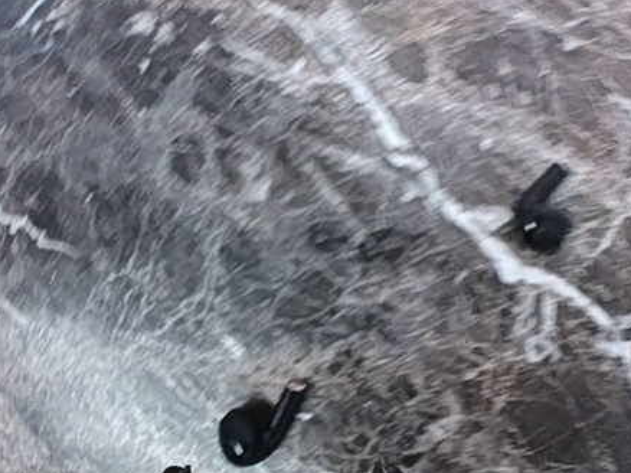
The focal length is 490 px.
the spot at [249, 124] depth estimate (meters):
0.17
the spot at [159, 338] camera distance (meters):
0.16
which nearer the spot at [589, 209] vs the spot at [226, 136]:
spot at [589, 209]
